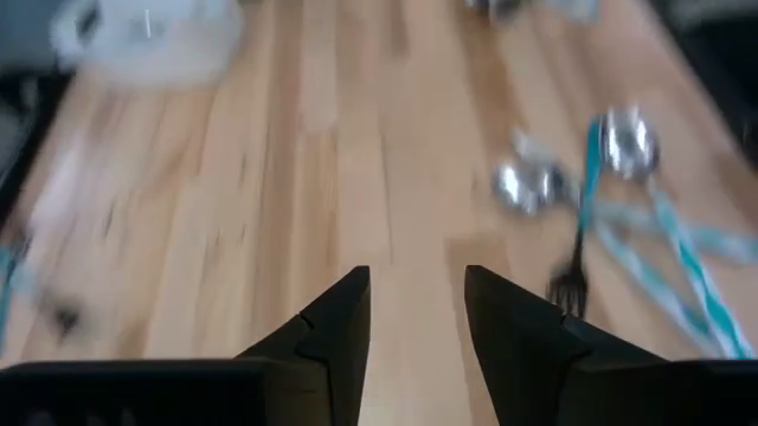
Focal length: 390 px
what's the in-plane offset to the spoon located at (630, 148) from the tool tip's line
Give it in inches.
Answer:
right: 7.3 / up: 0.2
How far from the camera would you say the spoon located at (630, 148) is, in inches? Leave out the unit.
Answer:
11.8
